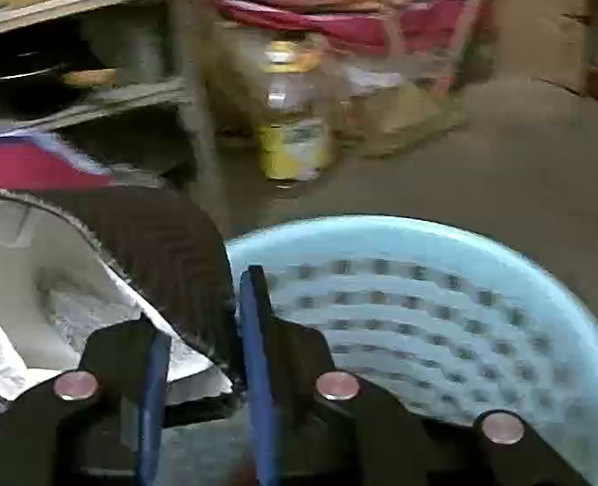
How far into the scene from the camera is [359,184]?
4.068 feet

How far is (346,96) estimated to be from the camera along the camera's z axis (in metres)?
1.35

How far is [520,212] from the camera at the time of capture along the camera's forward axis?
1124 mm

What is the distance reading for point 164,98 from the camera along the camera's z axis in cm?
87.4

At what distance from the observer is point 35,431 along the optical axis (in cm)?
6.5

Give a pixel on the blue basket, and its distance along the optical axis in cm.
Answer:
(537, 321), 28.2 cm

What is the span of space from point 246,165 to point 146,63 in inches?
18.95

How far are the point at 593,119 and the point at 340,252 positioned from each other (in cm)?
137.4

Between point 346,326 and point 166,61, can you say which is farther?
point 166,61

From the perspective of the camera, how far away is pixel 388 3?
1.30 metres

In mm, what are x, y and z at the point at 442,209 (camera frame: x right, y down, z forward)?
(313, -63, 1154)

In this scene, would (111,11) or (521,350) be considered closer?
(521,350)

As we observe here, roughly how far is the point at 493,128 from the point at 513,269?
1.21 meters

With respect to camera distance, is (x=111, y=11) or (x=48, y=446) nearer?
(x=48, y=446)

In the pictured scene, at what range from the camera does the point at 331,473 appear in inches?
2.80

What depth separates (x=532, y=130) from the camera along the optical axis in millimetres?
1367

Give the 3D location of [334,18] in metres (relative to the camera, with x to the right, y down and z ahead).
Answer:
(0.102, -0.560, 1.294)

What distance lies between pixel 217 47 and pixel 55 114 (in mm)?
417
